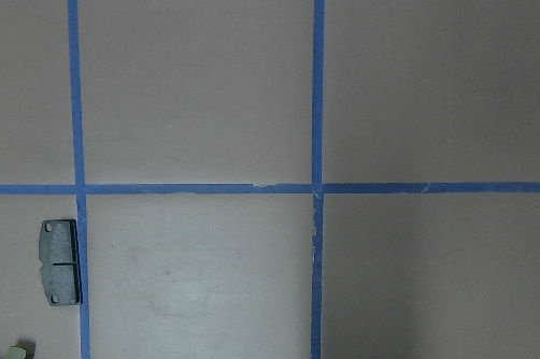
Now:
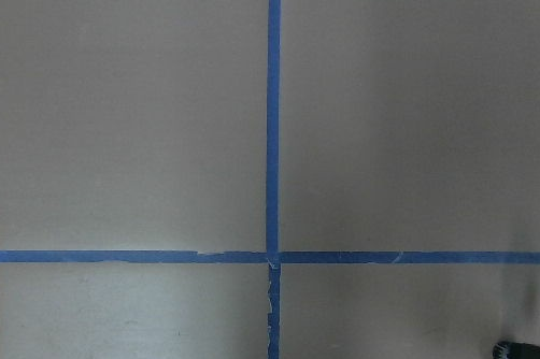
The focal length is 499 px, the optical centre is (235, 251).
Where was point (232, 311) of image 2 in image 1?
[283, 234]
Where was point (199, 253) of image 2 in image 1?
[255, 185]
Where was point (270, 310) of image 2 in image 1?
[314, 233]
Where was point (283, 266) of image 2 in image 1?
[326, 195]
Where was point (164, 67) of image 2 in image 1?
[224, 25]
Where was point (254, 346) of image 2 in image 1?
[300, 263]
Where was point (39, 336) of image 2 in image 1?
[125, 255]
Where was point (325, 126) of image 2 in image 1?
[364, 73]
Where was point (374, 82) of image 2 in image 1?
[409, 32]
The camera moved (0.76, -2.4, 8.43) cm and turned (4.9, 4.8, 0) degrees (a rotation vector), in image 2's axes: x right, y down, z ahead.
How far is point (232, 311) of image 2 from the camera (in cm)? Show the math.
In image 1: (283, 234)
Lens distortion: small
Without the rotation = (283, 234) rotated by (-4.9, -4.8, 0) degrees = (241, 277)
Shift in y = 277 − 311 = -34 px
Pixels from centre = 277 − 251 = 26 px
Depth = (focal length × move down − pixels from centre × move ahead) ÷ shift = (499 × (-2.4) − 26 × 8.43) ÷ (-34) = (-1197.6 − 219.18) ÷ (-34) = -1416.78 ÷ (-34) = 41.7 cm
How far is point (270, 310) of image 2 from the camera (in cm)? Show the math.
In image 1: (314, 233)
Lens distortion: small
Without the rotation = (314, 233) rotated by (-4.9, -4.8, 0) degrees = (272, 276)
Shift in y = 276 − 310 = -34 px
Pixels from centre = 276 − 251 = 25 px
Depth = (focal length × move down − pixels from centre × move ahead) ÷ shift = (499 × (-2.4) − 25 × 8.43) ÷ (-34) = (-1197.6 − 210.75) ÷ (-34) = -1408.35 ÷ (-34) = 41.4 cm
